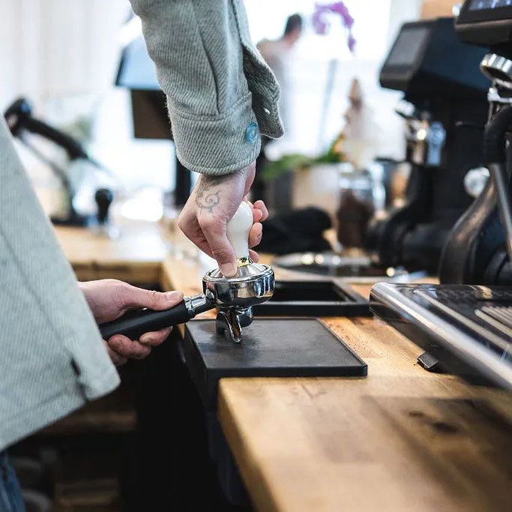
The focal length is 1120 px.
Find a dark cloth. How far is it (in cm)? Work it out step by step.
Pixel: (296, 232)
Endpoints: (261, 240), (330, 225)
Span in the image = √((330 - 261)² + (240 - 225)²) = 71 px
Physical span ≈ 11.9 cm
Distance from the camera = focal length · physical span / span in the image = 1120 · 11.9 / 71 = 187.7 cm
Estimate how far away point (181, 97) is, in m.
1.12
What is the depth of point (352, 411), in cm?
101.9
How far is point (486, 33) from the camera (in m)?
1.27
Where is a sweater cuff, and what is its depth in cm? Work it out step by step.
Pixel: (217, 139)
Endpoints: (175, 142), (258, 135)
Span in the image = √((258 - 175)² + (142 - 135)²) = 83 px
Physical span ≈ 8.4 cm
Distance from the camera = focal length · physical span / span in the image = 1120 · 8.4 / 83 = 113.3 cm
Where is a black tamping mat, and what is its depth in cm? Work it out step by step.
Pixel: (266, 353)
Endpoints: (185, 356), (351, 350)
Span in the image = √((351 - 185)² + (356 - 350)²) = 166 px
Physical span ≈ 16.7 cm
Distance from the camera = focal length · physical span / span in the image = 1120 · 16.7 / 166 = 112.7 cm
